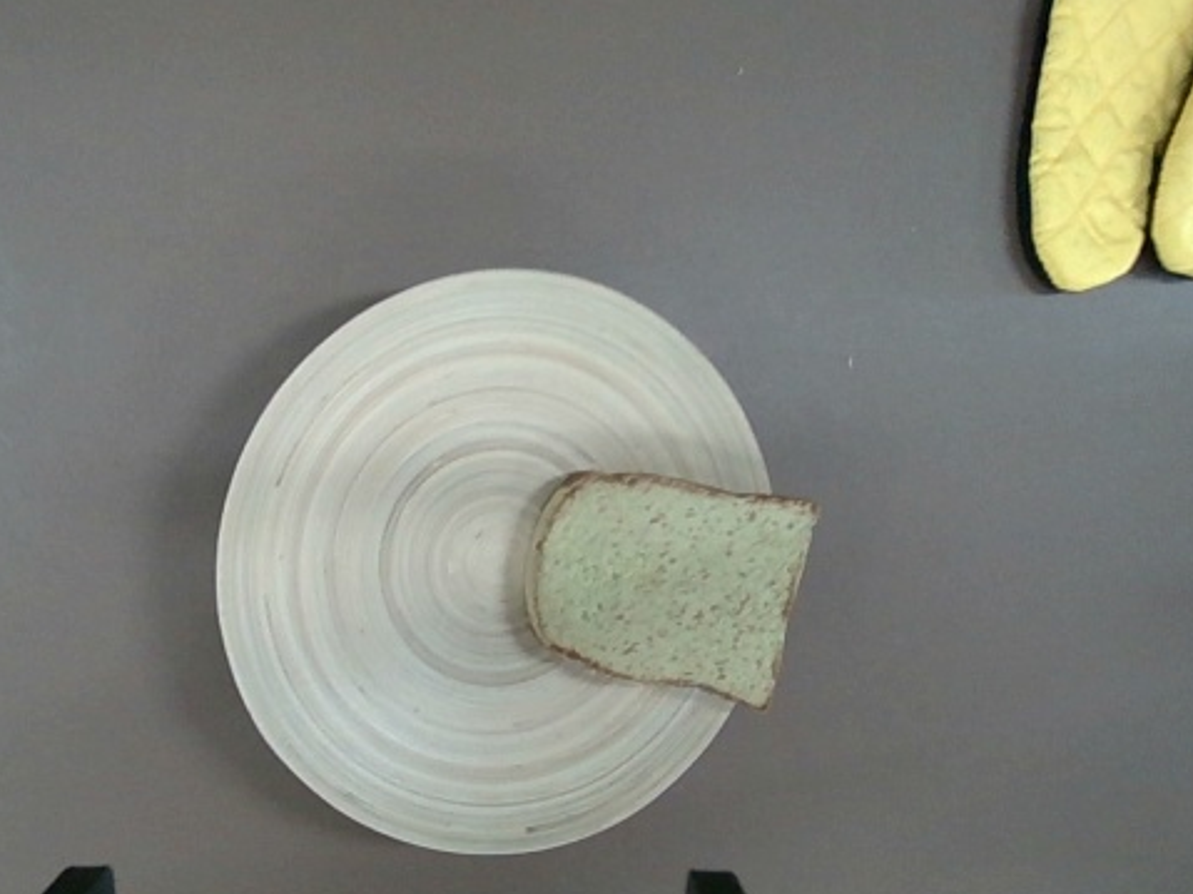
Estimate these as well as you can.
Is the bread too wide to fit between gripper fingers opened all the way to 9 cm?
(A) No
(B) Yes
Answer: B
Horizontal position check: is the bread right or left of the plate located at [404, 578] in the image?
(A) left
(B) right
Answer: B
